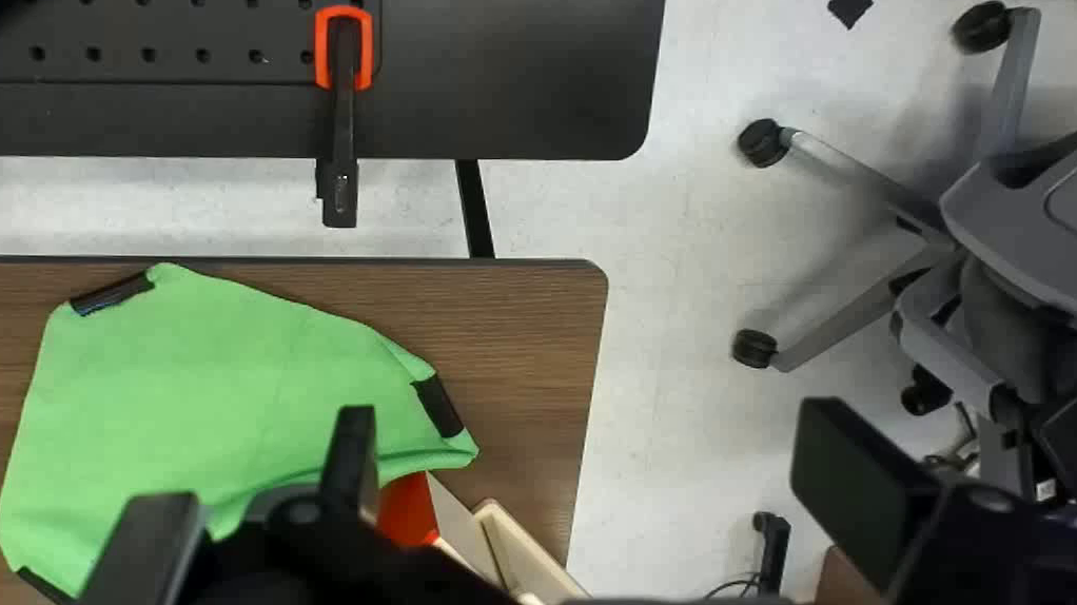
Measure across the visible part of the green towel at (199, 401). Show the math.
Real size ≈ 26.0 cm
Edge pixels: (8, 465), (388, 339)
Size in the image = √((388 − 8)² + (465 − 339)²) = 400 px
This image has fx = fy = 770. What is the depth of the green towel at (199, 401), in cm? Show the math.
Distance from the camera = focal length × real size / size in the image = 770 × 26.0 / 400 = 50.0 cm
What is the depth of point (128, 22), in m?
0.382
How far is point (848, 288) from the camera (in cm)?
136.0
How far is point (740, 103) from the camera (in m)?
1.201
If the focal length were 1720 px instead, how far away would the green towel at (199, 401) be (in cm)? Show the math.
Distance from the camera = focal length × real size / size in the image = 1720 × 26.0 / 400 = 111.8 cm
